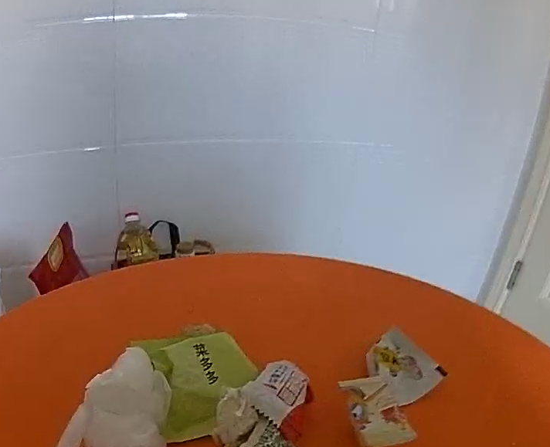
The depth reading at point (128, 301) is 38.5 cm.
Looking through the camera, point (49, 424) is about 26.4 cm away.
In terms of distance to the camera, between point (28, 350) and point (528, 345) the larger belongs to point (528, 345).
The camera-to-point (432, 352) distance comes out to 36.4 cm.
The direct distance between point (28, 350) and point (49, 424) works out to 7.9 cm.
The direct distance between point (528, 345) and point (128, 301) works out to 35.8 cm.
